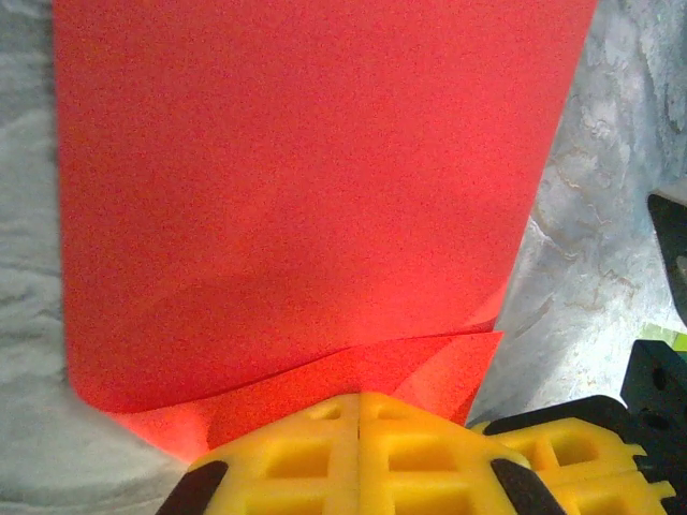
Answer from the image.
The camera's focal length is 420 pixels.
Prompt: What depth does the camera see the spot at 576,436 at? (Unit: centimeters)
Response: 11.3 cm

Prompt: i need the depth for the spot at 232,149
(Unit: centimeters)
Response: 6.1 cm

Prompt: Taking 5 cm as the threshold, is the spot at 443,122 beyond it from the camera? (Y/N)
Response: Y

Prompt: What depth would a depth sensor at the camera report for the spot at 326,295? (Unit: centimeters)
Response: 8.0 cm

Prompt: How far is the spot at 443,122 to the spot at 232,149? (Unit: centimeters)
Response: 4.8 cm

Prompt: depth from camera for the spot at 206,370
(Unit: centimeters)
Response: 6.8 cm

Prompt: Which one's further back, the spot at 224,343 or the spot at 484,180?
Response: The spot at 484,180

